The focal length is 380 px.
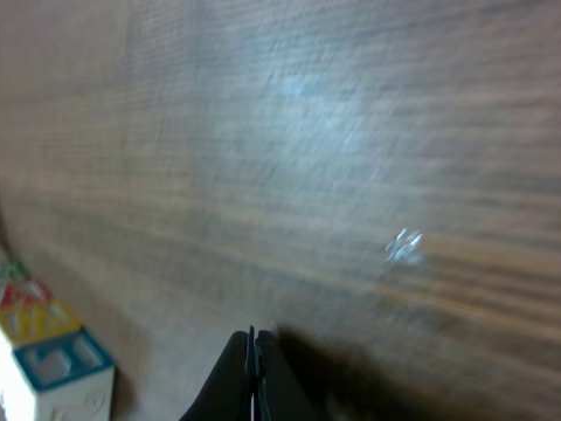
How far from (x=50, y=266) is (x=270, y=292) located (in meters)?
0.14

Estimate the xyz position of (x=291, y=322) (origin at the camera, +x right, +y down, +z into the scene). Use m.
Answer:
(0.003, 0.028, 0.094)

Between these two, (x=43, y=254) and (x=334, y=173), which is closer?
(x=334, y=173)

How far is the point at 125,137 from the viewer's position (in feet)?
0.45

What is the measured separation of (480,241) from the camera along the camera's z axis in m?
0.07

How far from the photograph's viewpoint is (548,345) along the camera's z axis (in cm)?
6.3

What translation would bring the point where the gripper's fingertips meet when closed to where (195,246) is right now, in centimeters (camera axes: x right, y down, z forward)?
(-1.9, -2.4, 2.1)

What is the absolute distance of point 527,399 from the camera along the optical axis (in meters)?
0.07

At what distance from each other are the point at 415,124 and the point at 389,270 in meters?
0.03

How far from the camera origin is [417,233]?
0.247 feet

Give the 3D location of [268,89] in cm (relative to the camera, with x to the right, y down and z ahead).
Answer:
(-0.3, -3.1, 9.6)

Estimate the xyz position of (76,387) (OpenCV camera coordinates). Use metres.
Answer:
(-0.075, 0.065, 0.133)

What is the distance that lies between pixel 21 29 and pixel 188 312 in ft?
0.64

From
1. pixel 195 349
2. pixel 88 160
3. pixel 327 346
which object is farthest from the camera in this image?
pixel 88 160

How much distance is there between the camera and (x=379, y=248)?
0.08 meters

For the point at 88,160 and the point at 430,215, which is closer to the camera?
the point at 430,215

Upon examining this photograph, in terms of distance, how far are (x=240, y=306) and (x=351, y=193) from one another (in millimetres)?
46

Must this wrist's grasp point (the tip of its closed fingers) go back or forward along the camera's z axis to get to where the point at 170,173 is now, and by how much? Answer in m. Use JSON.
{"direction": "forward", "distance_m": 0.027}

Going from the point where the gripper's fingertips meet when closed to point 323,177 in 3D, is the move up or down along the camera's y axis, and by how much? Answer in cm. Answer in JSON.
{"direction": "up", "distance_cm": 4.2}

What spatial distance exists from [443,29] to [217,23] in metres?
0.06

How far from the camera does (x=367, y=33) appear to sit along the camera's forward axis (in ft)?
0.26

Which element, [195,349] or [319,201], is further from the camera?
[195,349]

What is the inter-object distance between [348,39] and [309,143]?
24 millimetres

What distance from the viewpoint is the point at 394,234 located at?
7.8 cm

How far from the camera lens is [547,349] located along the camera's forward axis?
0.06m

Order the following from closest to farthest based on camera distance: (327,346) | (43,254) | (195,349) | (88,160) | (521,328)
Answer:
1. (521,328)
2. (327,346)
3. (195,349)
4. (88,160)
5. (43,254)

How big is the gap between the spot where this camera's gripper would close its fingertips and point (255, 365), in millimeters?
12
